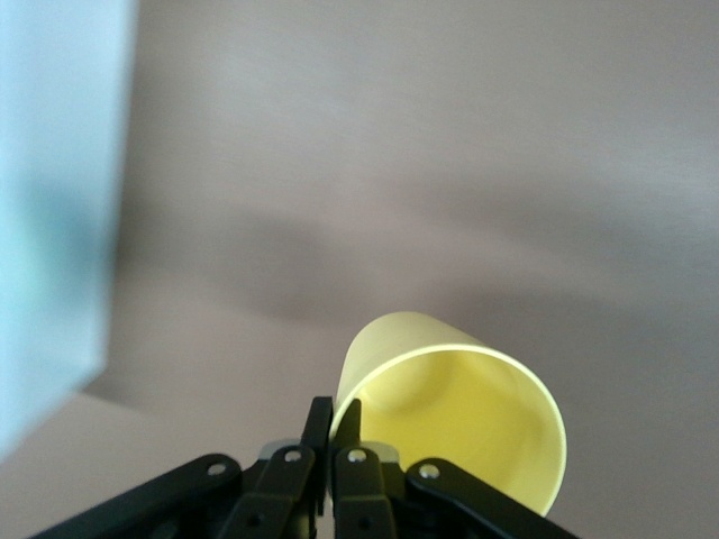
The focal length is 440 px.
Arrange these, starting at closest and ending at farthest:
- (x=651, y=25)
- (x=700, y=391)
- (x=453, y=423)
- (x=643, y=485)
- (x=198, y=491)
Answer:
(x=198, y=491) < (x=453, y=423) < (x=651, y=25) < (x=700, y=391) < (x=643, y=485)

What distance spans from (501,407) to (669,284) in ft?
0.597

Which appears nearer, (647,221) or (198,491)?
(198,491)

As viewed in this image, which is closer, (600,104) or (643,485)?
(600,104)

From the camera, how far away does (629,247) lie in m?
0.279

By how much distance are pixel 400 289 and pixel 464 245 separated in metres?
0.053

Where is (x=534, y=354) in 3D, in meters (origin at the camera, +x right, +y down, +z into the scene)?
(0.121, 0.056, 0.306)

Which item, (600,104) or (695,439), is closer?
(600,104)

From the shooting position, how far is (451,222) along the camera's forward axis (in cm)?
29.0

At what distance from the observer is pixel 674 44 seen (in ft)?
0.807

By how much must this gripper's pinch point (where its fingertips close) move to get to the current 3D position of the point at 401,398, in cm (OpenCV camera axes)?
(3.0, 0.2, 6.1)

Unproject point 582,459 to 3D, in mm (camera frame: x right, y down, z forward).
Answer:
(164, 139, 322)

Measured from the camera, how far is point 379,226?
0.977 ft

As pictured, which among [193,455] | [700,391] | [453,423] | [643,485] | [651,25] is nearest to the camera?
[453,423]

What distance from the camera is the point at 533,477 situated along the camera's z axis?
0.499 feet

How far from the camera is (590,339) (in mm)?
298

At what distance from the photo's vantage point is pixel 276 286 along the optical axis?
320 millimetres

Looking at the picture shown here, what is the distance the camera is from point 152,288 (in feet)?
1.100

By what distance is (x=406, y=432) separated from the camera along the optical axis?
0.685 ft

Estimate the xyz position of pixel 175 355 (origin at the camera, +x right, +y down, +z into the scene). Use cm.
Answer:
(-15.0, 6.5, 34.9)

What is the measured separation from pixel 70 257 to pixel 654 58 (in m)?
0.380

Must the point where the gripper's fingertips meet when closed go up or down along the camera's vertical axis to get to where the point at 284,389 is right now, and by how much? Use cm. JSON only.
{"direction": "down", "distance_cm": 2.8}

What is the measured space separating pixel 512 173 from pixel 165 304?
0.889 ft

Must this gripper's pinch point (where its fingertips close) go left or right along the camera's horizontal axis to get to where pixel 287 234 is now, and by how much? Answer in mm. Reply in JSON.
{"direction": "left", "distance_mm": 43}

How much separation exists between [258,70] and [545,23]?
0.177 meters

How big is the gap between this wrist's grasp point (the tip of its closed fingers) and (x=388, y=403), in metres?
0.065

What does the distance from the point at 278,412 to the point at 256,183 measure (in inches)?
7.12
